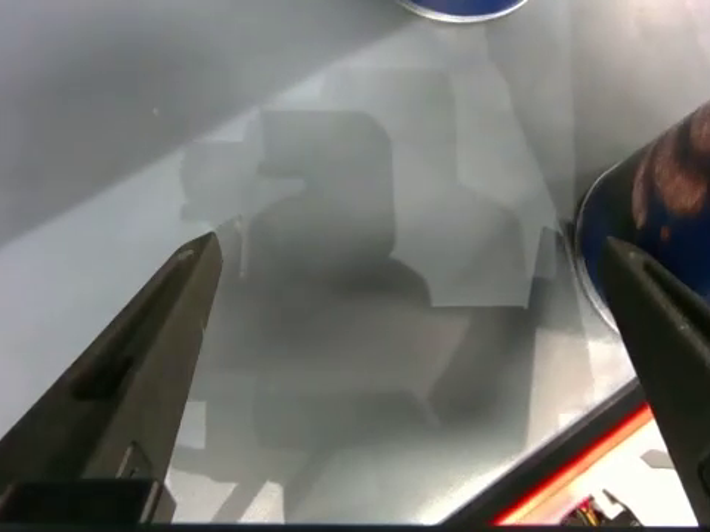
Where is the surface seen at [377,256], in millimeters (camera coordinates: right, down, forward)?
(7, -3, 156)

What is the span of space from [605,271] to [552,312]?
0.031 meters

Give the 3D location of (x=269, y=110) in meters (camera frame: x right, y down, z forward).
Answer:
(-0.029, -0.053, 0.168)

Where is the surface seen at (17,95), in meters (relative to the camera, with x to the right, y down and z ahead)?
(-0.115, -0.058, 0.171)

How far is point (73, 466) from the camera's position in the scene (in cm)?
6.8

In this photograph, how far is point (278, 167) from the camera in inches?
6.43

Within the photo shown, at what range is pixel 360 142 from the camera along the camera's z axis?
16.5cm

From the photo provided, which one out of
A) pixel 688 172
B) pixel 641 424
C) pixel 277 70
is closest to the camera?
pixel 688 172

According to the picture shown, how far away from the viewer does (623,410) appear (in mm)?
143

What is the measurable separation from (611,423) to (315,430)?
3.49 inches

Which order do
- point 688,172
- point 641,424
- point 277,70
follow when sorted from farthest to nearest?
point 277,70
point 641,424
point 688,172

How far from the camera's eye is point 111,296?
0.507 ft

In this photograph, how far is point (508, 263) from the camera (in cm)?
15.4

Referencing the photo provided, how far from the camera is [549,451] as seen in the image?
142 millimetres

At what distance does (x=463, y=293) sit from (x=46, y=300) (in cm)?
13.0

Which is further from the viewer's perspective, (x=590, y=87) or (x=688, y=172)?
(x=590, y=87)

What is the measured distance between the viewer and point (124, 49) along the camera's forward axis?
6.86 inches

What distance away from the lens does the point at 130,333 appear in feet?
0.304

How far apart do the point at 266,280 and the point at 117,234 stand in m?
0.051

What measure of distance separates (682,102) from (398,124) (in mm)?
100

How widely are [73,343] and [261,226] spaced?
0.220 ft

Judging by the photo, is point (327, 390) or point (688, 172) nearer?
point (688, 172)

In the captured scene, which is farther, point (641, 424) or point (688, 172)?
point (641, 424)
